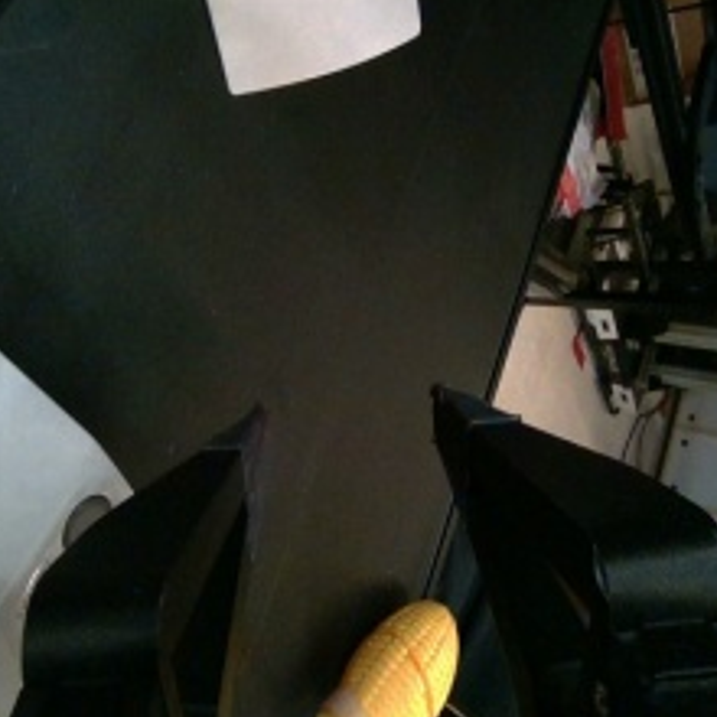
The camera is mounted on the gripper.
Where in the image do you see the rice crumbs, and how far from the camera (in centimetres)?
no rice crumbs in this image

Where in the image can you see a black table?
(x=317, y=272)

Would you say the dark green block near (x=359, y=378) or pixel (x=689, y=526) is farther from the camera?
no dark green block in this image

